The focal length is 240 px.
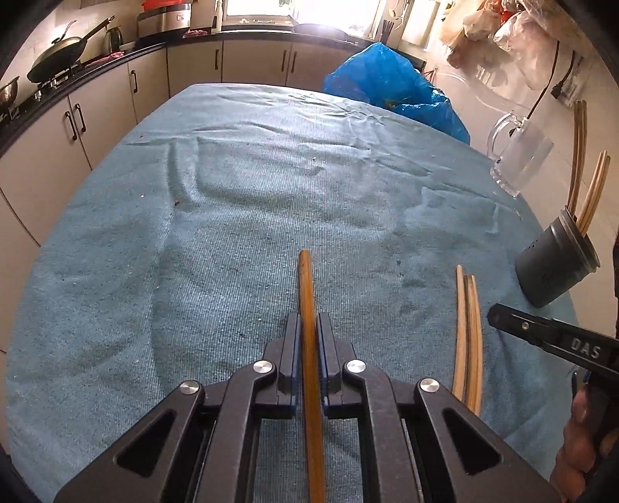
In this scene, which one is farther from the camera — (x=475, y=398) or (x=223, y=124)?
(x=223, y=124)

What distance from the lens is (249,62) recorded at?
91.7 cm

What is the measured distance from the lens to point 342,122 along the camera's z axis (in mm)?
288

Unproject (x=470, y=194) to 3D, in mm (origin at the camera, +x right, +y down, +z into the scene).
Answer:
(222, -89, 261)

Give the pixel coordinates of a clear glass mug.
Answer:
(518,154)

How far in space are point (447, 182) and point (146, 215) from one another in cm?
32.9

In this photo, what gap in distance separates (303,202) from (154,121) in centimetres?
24.5

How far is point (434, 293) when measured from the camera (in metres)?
0.158

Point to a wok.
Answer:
[62, 58]

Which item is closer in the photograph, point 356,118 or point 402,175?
point 402,175

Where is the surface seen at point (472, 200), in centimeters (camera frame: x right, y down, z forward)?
(21.7, -7.8, 25.2)

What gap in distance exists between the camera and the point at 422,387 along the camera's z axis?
2.48 inches

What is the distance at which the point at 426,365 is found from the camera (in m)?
0.127

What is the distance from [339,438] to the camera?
9.7cm

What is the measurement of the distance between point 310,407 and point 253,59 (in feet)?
4.629

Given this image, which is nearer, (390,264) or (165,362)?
(165,362)

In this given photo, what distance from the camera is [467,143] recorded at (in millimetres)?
520

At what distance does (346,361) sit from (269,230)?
0.105m

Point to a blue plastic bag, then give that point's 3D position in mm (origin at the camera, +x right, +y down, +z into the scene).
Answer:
[387,85], at (230, -504, 525)

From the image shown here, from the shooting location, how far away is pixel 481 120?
55.0 cm

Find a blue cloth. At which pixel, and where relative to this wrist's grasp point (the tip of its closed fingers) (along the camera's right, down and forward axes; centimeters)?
(270, 185), offset (-3.0, -9.4, 5.6)
